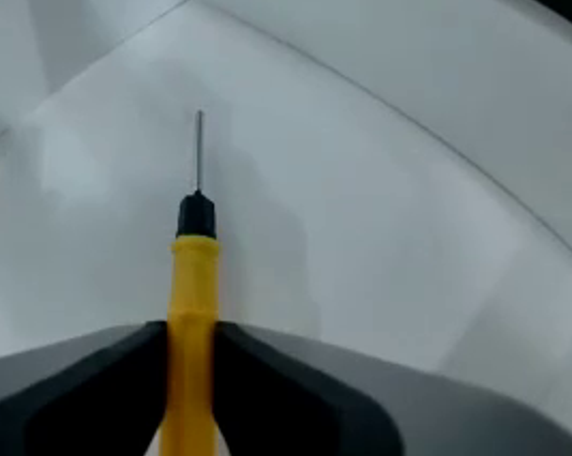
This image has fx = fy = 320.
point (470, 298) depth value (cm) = 14.1
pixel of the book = no book visible
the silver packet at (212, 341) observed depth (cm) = not found
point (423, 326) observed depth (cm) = 13.8
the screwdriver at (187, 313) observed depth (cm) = 11.1
